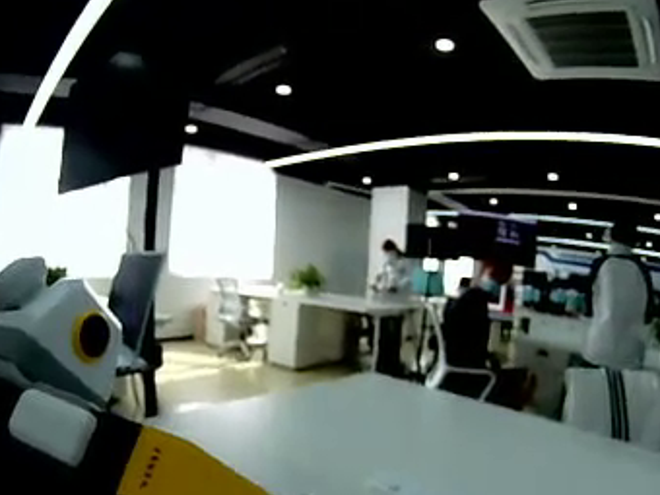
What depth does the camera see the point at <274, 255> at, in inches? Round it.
approximately 223 in
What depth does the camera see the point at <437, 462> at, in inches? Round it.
approximately 26 in
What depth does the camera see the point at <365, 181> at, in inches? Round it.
approximately 255 in
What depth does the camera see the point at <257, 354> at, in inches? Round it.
approximately 180 in
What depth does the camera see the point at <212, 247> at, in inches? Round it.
approximately 199 in
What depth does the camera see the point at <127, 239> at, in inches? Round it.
approximately 158 in
